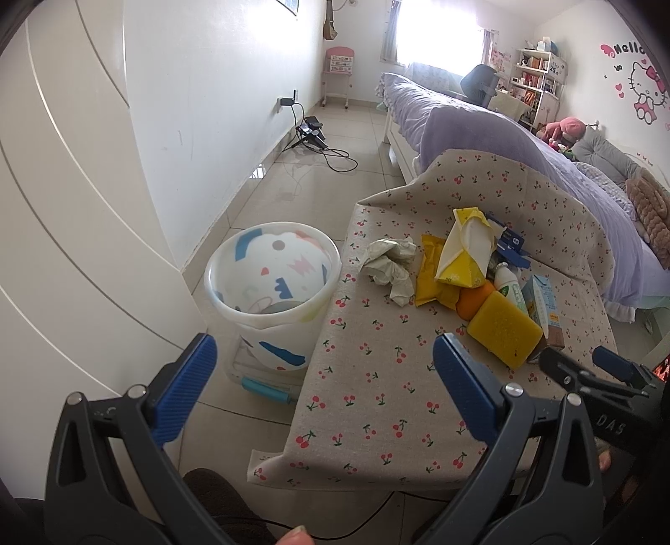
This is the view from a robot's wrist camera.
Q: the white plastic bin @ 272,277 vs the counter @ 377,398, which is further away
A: white plastic bin
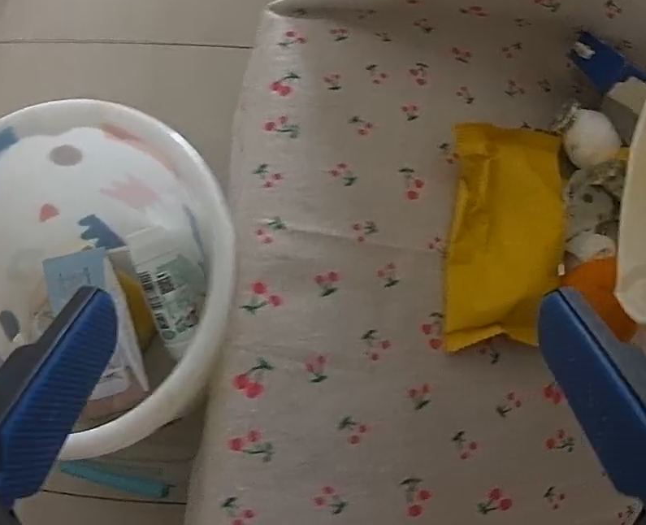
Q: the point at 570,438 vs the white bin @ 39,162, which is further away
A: white bin @ 39,162
